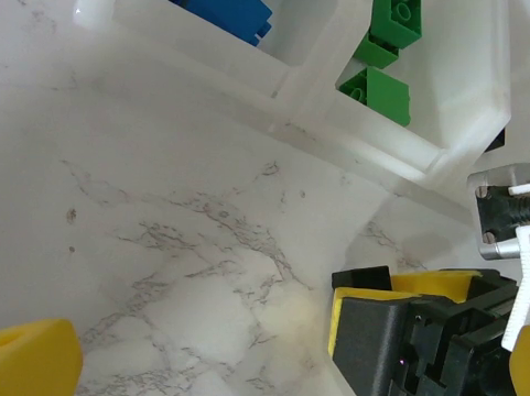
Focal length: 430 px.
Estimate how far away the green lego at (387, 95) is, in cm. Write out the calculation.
Real span ≈ 4.4 cm
Edge pixels: (353, 77), (409, 107)
Apparent span = √((409 - 353)² + (107 - 77)²) = 64 px
Distance from the camera = focal length · real span / apparent span = 430 · 4.4 / 64 = 29.6 cm
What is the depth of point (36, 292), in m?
0.191
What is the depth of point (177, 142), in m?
0.242
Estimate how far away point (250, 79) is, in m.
0.231
